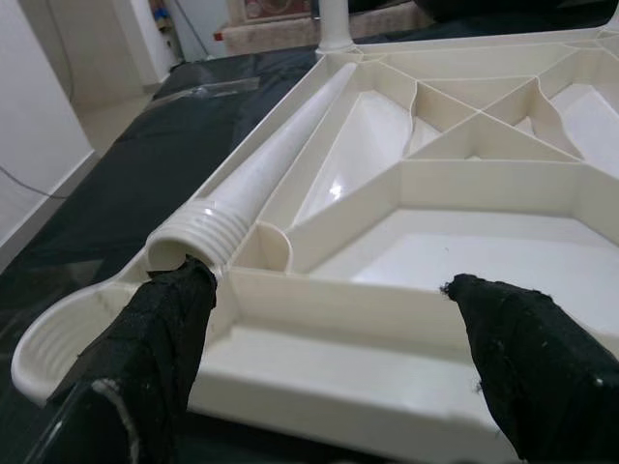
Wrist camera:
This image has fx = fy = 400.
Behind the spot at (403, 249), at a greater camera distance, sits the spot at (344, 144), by 0.099 m.
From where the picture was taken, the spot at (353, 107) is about 0.369 m away.
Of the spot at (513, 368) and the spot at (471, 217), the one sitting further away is the spot at (471, 217).
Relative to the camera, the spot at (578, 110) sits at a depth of 0.300 m.
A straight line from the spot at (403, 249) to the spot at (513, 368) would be 0.125 m long.
